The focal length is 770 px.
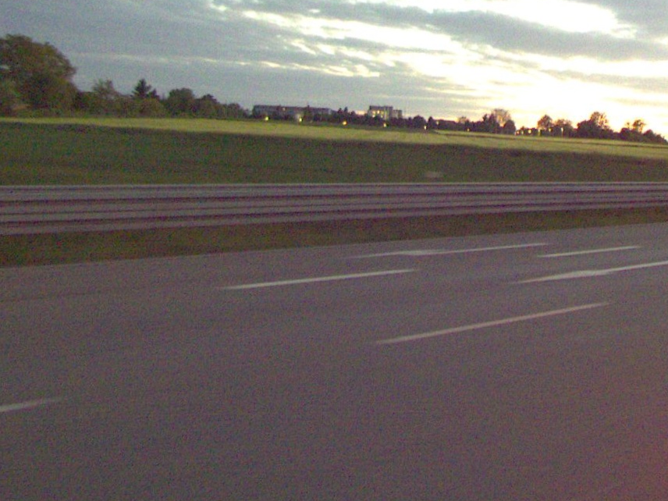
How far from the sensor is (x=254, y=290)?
9.62 metres

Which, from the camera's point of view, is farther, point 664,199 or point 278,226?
point 664,199

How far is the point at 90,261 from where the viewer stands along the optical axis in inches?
502

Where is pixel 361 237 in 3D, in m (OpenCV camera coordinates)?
(0.63, -0.28, 16.86)

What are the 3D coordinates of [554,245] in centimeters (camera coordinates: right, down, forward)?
(433, -7, 1489)

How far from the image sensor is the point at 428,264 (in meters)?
12.0

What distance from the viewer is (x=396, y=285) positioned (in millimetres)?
9965

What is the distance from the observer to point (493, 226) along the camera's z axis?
1952 cm

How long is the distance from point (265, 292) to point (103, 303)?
5.96 feet

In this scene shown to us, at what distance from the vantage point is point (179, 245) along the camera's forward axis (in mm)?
14591

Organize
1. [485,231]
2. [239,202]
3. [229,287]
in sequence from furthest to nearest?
[485,231], [239,202], [229,287]

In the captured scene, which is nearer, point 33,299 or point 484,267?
point 33,299

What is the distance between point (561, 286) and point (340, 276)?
299 cm

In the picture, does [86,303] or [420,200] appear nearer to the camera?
[86,303]

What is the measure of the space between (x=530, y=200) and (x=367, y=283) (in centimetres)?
1096

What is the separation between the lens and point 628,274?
10.8 m

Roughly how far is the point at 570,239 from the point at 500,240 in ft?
4.91

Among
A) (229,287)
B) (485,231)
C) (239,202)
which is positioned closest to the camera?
(229,287)

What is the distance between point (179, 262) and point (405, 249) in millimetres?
4131

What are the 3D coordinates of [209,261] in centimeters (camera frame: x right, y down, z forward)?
(-192, 15, 1261)

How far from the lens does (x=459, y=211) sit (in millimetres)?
18331

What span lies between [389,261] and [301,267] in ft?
5.25

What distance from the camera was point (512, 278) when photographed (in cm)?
1044
